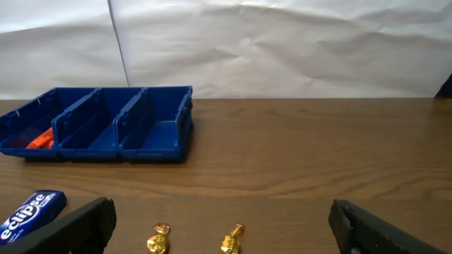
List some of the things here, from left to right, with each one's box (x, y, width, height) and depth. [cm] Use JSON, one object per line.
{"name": "blue eclipse gum pack", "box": [0, 190, 67, 56], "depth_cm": 27.4}
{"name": "blue plastic bin", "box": [0, 86, 193, 74], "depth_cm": 34.7}
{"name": "orange wrapped item", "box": [25, 128, 29, 21], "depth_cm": 39.7}

